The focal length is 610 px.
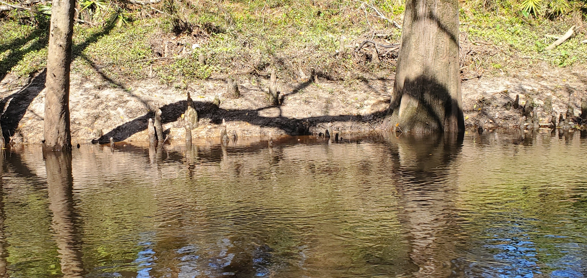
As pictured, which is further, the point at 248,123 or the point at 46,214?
the point at 248,123

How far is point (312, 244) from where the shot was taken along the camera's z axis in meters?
4.51

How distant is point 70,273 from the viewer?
385 centimetres

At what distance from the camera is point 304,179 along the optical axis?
7.54 metres

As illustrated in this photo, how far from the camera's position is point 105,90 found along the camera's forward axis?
47.3ft

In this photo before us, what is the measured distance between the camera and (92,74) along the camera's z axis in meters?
15.4

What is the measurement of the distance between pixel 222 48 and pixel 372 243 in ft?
45.0

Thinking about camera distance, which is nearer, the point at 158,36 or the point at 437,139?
the point at 437,139

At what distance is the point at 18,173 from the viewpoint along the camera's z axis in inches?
334

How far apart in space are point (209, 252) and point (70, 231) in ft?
4.67

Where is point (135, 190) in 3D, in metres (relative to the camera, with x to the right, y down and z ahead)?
(-1.82, 0.60, 6.96)

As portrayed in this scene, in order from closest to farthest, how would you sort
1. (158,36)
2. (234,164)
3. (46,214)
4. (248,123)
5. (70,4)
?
(46,214)
(234,164)
(70,4)
(248,123)
(158,36)

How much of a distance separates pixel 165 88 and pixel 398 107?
555 centimetres

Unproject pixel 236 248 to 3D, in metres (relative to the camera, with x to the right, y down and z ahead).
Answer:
(-0.41, 0.80, 4.41)

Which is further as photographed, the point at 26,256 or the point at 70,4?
the point at 70,4

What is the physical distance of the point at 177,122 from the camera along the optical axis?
13.5 m

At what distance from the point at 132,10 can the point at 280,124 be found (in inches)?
374

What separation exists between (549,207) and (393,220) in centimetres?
152

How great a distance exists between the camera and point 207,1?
20.5 meters

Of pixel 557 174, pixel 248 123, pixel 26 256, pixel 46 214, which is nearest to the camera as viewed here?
pixel 26 256

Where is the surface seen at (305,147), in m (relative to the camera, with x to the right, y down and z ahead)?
(0.21, 0.16, 11.22)

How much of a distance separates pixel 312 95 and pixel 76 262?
1114 centimetres

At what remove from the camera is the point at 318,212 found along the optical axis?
5624 millimetres
